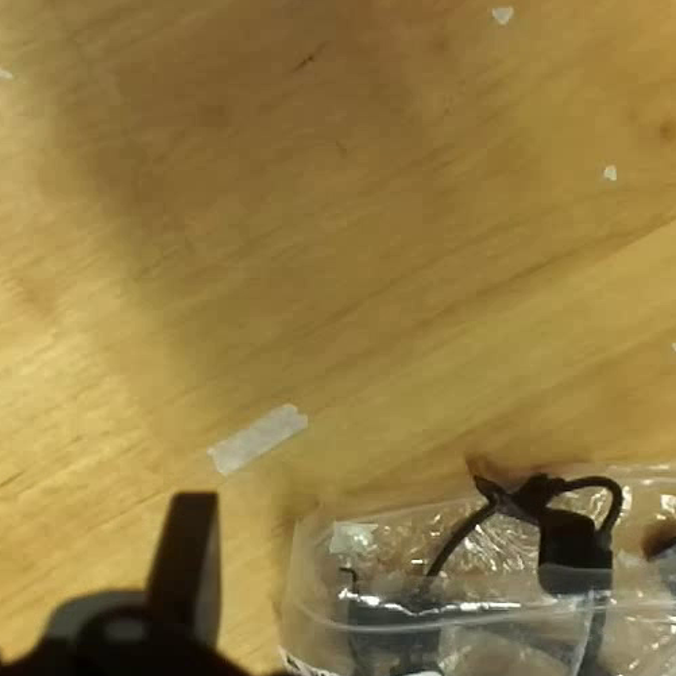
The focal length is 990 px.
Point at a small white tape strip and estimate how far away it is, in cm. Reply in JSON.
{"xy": [258, 437], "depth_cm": 38.8}
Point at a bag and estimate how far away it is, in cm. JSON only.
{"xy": [381, 521], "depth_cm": 39.9}
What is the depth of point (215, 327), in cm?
37.5
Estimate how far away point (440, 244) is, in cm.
37.3
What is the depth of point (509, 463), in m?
0.399
